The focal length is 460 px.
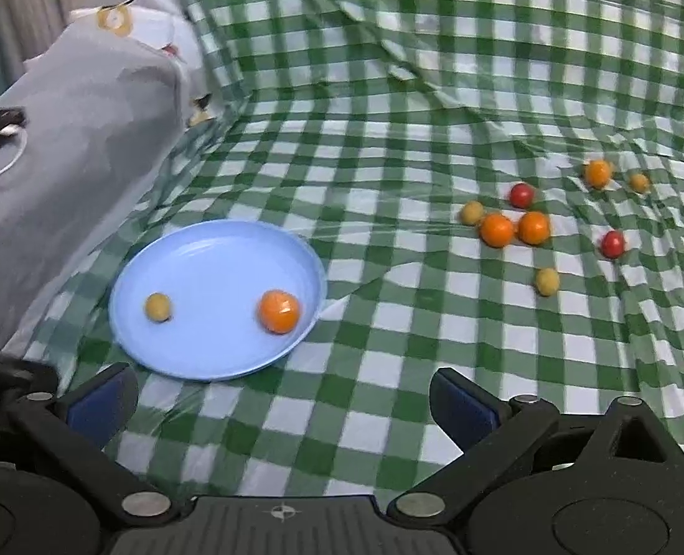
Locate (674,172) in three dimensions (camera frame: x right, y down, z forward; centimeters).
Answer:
(51.7, -15.1, 56.7)

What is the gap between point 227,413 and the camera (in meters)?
0.35

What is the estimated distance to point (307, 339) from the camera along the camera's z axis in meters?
0.40

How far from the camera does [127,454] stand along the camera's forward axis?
31.9 cm

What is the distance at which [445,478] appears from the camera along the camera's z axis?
0.07 m

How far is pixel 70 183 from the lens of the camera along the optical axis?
43.5 centimetres

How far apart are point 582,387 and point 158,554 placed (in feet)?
1.29

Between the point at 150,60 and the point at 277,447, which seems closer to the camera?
the point at 277,447

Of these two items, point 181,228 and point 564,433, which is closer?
point 564,433

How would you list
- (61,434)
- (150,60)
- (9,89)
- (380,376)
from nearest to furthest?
(61,434), (380,376), (9,89), (150,60)

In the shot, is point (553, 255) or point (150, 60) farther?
point (150, 60)

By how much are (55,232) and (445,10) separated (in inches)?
24.24

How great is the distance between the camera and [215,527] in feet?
0.17

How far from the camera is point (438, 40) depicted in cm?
63.8

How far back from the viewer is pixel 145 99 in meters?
0.55

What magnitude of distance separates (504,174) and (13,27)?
0.99 m

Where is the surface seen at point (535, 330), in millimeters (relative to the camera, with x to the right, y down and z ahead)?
(180, 50, 405)

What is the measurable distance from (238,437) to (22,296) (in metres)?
0.27

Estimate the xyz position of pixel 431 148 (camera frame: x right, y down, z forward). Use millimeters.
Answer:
(125, -176, 617)

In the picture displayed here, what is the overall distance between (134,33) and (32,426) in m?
0.75

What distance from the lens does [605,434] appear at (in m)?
0.07

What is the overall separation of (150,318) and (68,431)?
13.79 inches

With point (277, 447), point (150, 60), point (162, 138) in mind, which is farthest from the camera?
point (162, 138)
